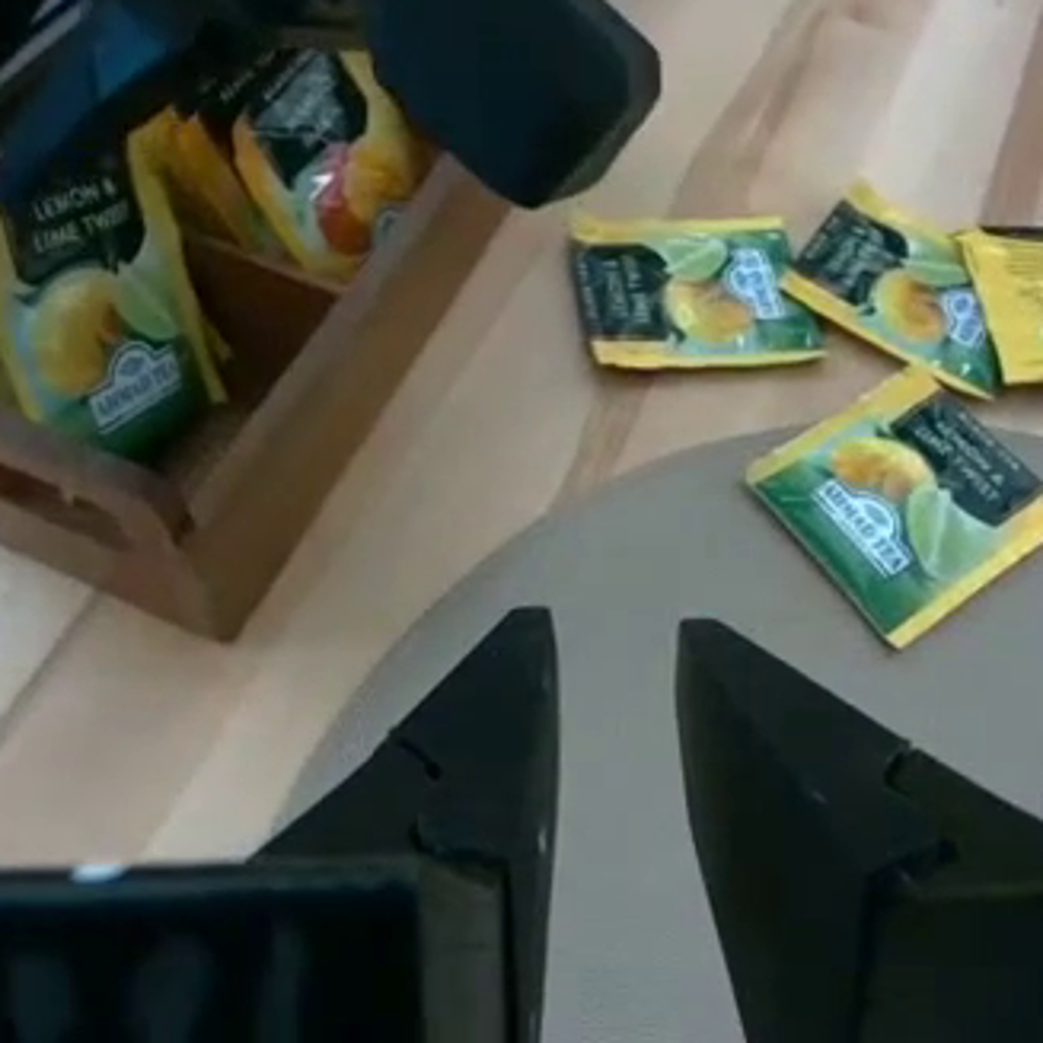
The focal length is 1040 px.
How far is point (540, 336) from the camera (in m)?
0.327
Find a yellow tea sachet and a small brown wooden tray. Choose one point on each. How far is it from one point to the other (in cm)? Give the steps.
Yellow tea sachet: pixel (897, 486), depth ≈ 29.8 cm
Small brown wooden tray: pixel (177, 531), depth ≈ 22.3 cm
Offset across the image ≈ 18.2 cm
Depth offset = 29.8 - 22.3 = 7.5 cm
Distance = √(offset across the image² + depth offset²) = √(18.2² + 7.5²) = 19.7 cm
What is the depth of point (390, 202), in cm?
30.3
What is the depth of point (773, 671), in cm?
9.0
